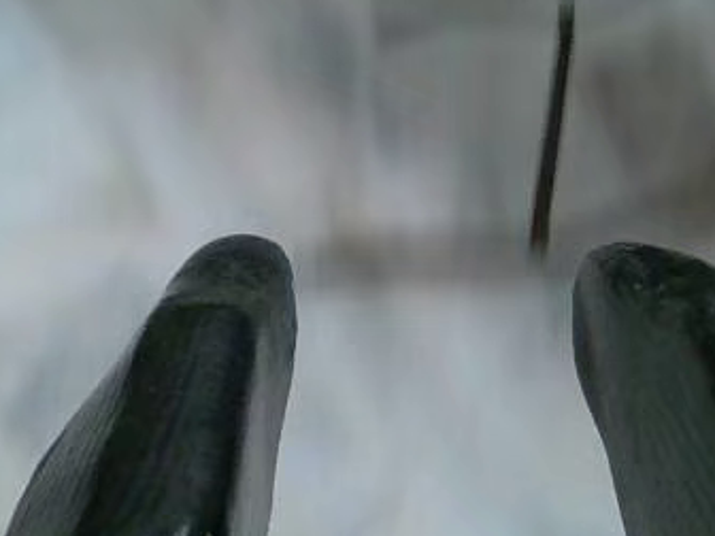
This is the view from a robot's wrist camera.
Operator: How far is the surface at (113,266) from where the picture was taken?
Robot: 79.5 centimeters
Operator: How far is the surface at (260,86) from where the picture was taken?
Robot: 91.6 centimeters
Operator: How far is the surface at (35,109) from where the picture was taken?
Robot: 83.4 centimeters
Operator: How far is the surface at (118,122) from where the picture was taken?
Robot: 84.9 centimeters
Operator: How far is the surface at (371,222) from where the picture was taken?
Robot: 87.6 centimeters
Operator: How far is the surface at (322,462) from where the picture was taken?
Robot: 77.5 centimeters
